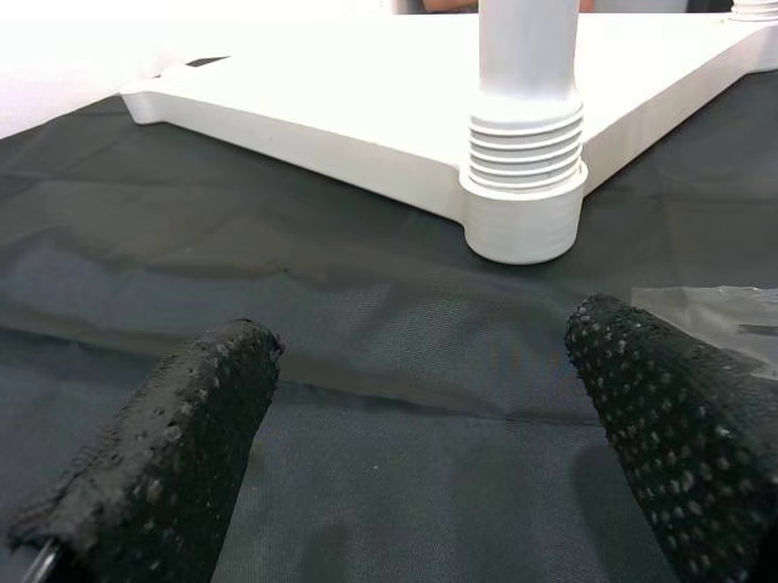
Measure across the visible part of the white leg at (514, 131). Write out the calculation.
Physical size ≈ 4.2 cm
Edges: (469, 131), (580, 131)
Size in pixels = 580 - 469 = 111 px
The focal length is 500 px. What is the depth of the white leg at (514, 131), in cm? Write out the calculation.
Distance from the camera = focal length · physical size / size in pixels = 500 · 4.2 / 111 = 18.9 cm
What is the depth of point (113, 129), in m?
0.522
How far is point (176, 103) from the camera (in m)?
0.464
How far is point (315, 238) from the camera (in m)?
0.259
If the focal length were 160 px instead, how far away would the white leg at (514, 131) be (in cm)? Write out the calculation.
Distance from the camera = focal length · physical size / size in pixels = 160 · 4.2 / 111 = 6.1 cm
